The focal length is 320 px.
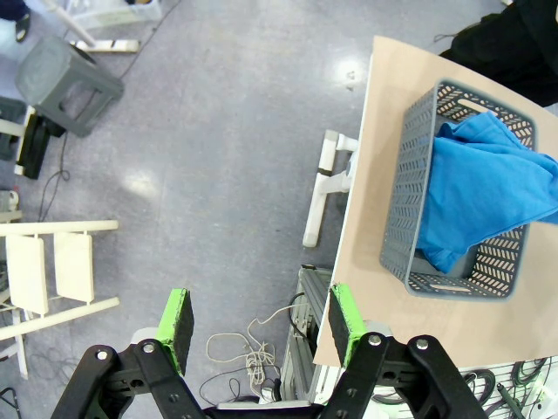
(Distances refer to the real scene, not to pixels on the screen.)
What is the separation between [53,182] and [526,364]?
2.113 meters

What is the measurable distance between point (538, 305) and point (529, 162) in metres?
0.519

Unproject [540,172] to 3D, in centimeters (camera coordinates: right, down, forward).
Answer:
(27.5, -4.1, 24.8)

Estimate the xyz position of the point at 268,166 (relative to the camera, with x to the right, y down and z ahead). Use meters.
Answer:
(-0.043, -0.193, 1.345)

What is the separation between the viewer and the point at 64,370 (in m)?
1.338

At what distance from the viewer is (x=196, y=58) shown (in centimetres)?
130.6

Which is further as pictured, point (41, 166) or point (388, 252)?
point (41, 166)

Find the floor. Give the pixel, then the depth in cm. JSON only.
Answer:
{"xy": [217, 131], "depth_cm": 132.8}

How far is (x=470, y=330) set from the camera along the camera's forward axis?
1.727 ft

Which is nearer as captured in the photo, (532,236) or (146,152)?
(532,236)

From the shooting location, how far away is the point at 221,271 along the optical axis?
134.8cm

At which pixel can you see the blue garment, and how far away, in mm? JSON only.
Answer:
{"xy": [488, 183], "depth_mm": 292}

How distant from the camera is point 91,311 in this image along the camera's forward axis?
116.1cm

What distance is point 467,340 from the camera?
1.730 feet

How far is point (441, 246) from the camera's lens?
1.341 ft

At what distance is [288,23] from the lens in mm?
1315

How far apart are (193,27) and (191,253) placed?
1063 millimetres

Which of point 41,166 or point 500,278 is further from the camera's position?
point 41,166

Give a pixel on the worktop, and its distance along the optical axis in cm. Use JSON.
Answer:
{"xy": [375, 156], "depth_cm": 49.6}

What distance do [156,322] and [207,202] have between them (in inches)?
24.36
